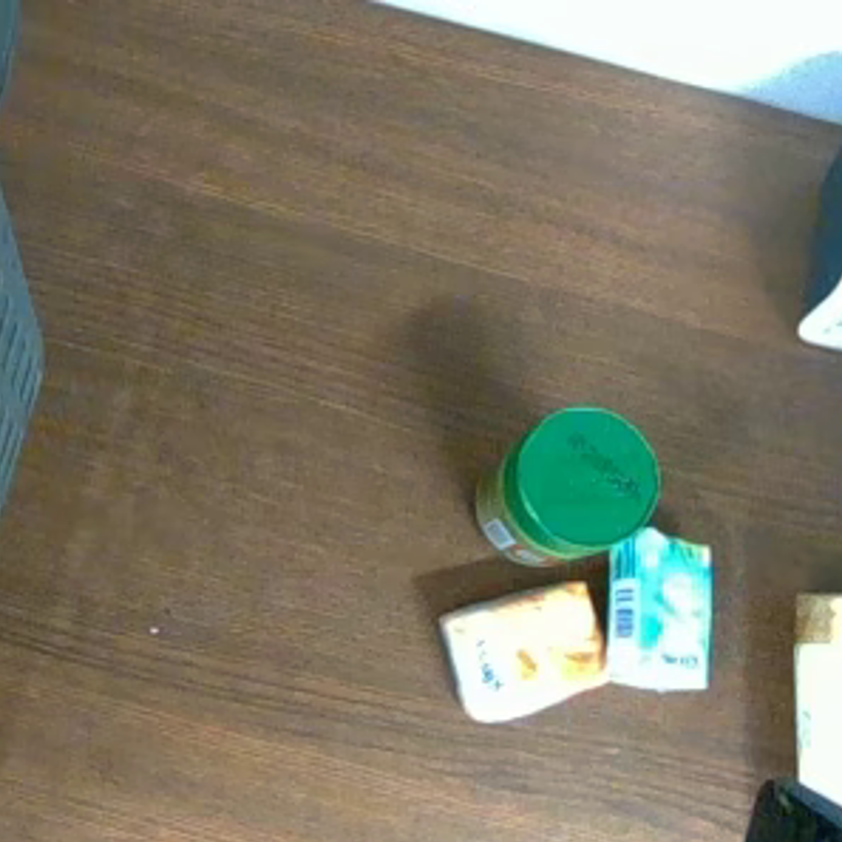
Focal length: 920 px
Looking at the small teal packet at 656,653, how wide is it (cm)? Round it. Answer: I'd say 5 cm.
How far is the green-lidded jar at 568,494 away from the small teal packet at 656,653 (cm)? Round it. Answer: Somewhere around 10 cm.
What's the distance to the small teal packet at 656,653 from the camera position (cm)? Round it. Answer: About 45 cm.
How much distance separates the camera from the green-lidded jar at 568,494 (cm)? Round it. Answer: It's 42 cm away.
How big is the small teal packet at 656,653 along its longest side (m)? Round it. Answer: My estimate is 0.08 m.
